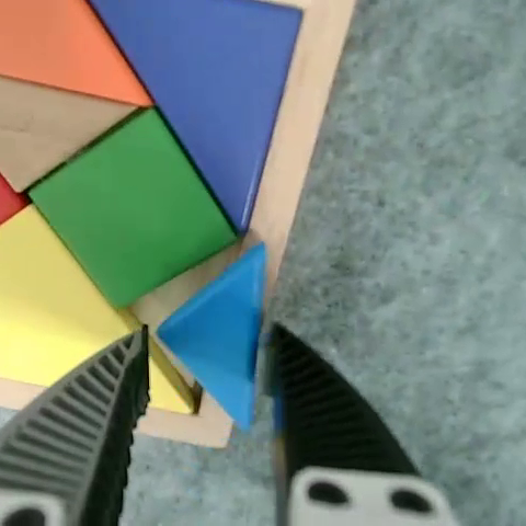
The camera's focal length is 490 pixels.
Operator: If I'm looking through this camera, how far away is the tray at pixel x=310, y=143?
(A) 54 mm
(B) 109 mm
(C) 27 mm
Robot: (B)
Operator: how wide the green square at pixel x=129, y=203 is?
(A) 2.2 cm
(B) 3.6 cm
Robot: (B)
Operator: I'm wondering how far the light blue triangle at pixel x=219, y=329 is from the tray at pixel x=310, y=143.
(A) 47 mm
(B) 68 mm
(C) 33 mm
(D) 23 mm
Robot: (A)
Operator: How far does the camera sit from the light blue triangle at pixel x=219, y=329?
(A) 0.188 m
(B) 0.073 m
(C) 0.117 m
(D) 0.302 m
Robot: (C)
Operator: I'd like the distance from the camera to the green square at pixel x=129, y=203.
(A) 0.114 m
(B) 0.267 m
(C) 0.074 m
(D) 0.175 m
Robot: (A)
